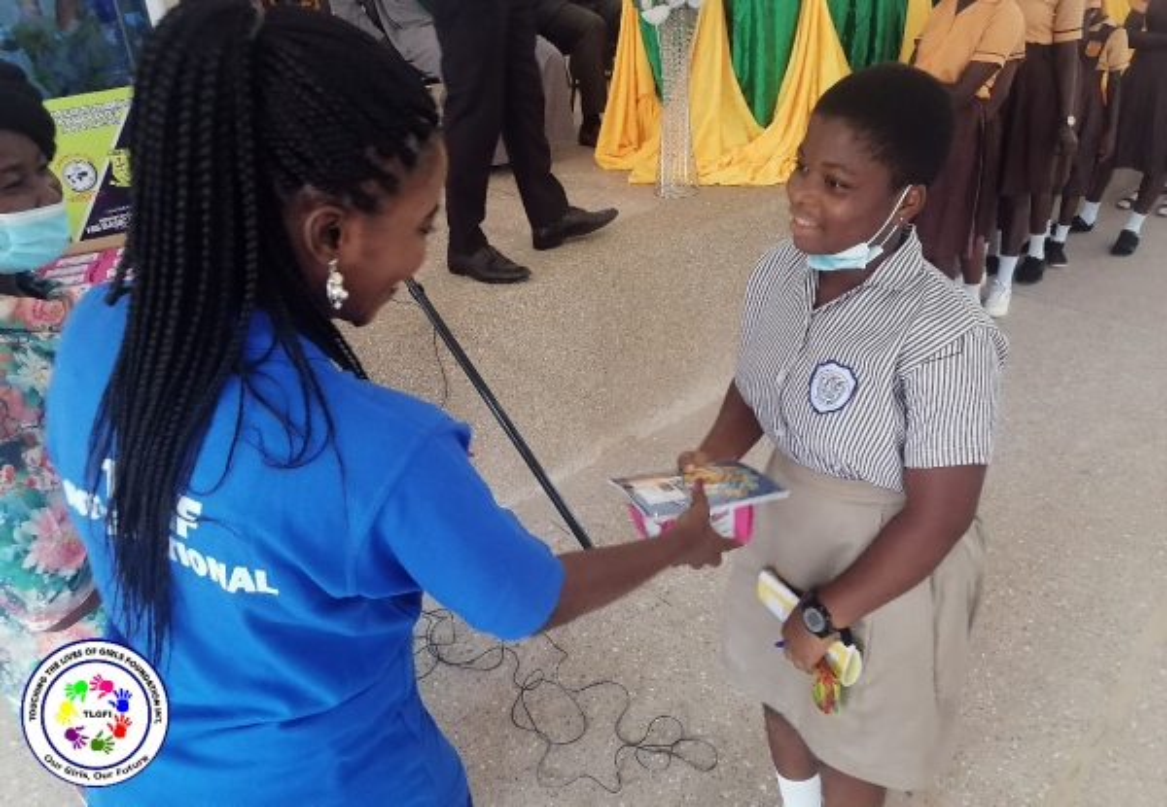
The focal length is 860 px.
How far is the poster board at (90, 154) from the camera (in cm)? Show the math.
Opposite edges: (66, 96), (79, 240)
Physical size: about 31.0 cm
Size in the image = sqrt((79 - 66)^2 + (240 - 96)^2) = 145 px
Distance from the camera = focal length * physical size / size in the image = 860 * 31.0 / 145 = 183.9 cm
